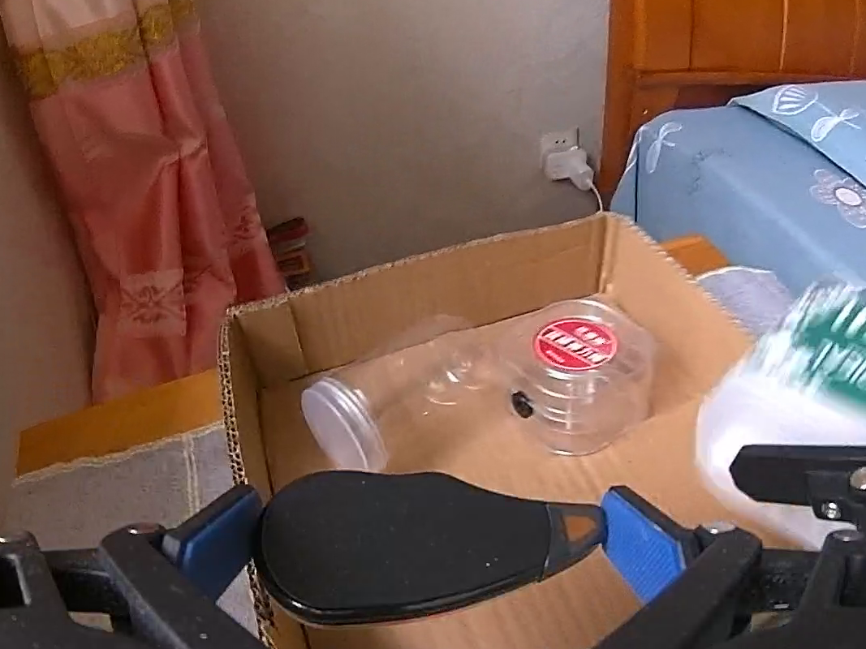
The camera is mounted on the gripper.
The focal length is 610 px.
Input: I'm curious how wide the red label located at (577, 345) is.
Output: 0.04 m
Input: From this vantage point, how far off is the cardboard box located at (275, 345)?
Output: 0.34 m
Input: depth of the red label located at (577, 345)
Output: 0.30 m
Input: Estimate, in the real 3D scene, the distance from the cardboard box located at (275, 345) to the pale round lid located at (347, 434).
Output: 0.09 m
Input: What depth would a depth sensor at the camera report for the pale round lid located at (347, 434)?
Output: 0.27 m
